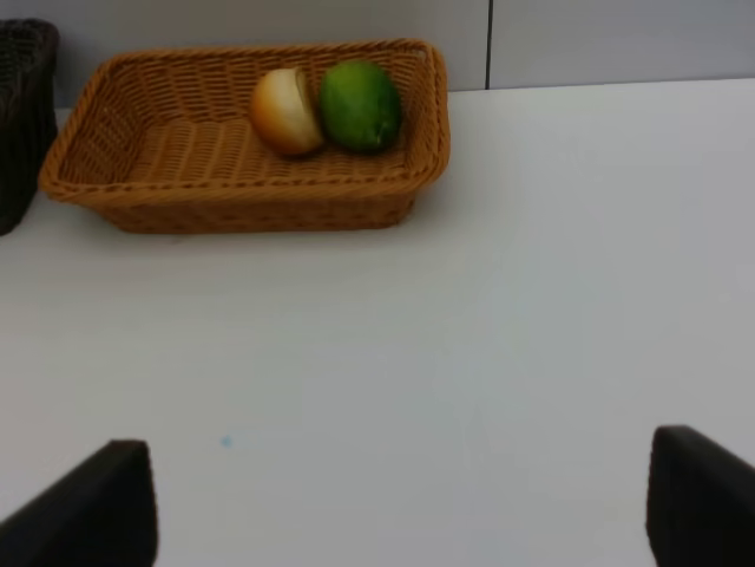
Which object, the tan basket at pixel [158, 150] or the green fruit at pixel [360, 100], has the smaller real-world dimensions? The green fruit.
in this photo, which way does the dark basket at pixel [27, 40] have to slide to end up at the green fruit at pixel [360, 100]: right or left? Right.
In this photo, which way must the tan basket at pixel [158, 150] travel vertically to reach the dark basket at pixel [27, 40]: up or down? Up.
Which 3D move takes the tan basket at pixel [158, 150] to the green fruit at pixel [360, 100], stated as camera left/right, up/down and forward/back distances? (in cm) Right: 16.6 centimeters; up: 2.5 centimeters; back: 6.3 centimeters.
